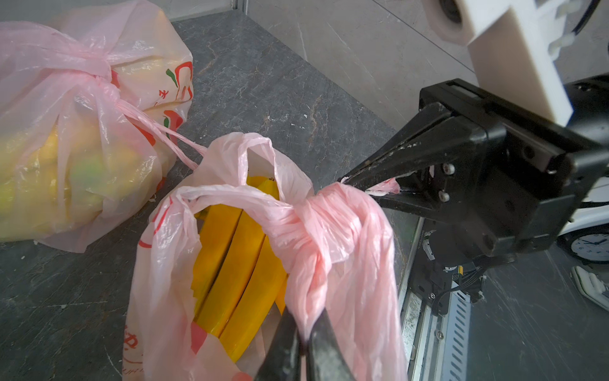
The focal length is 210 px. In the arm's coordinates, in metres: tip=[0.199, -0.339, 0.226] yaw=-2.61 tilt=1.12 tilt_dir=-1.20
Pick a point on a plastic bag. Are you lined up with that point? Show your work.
Plastic bag: pixel (87, 156)
Going straight down, the gripper lands at: (251, 330)
Error right in the image ≈ -0.181 m
Error up in the image ≈ 0.122 m
Image right, in the arm's axes = (cos(yaw), sin(yaw)) = (cos(-2.61), sin(-2.61)) = (-0.862, -0.507)
Image up, in the arm's axes = (-sin(yaw), cos(yaw)) = (0.507, -0.862)
Move = error right × image right + error up × image up = -0.181 × (-0.862, -0.507) + 0.122 × (0.507, -0.862) = (0.218, -0.013) m
Target = tip + move = (0.199, -0.339) + (0.218, -0.013) = (0.417, -0.352) m
Length of the move = √(0.218² + (-0.013)²) = 0.218 m
Lined up (within 0.02 m)? 0.218 ≥ 0.02, so no
